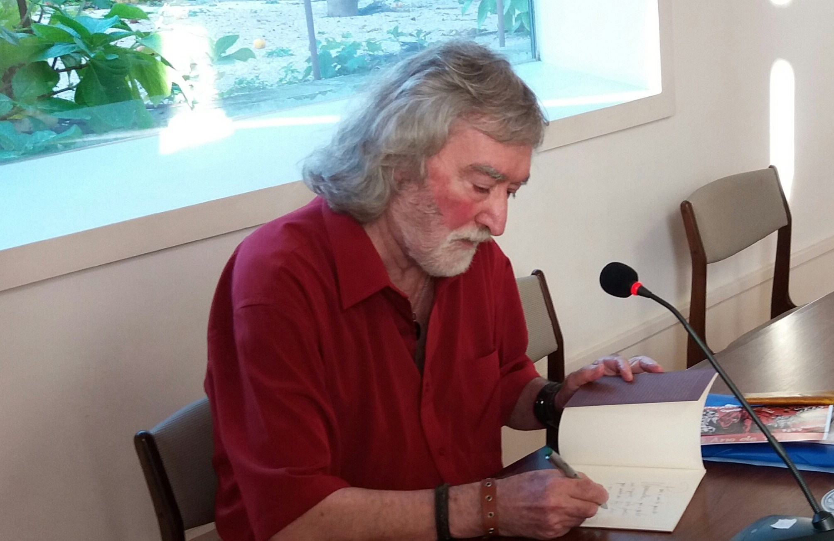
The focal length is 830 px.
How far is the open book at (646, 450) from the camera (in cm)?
121.0
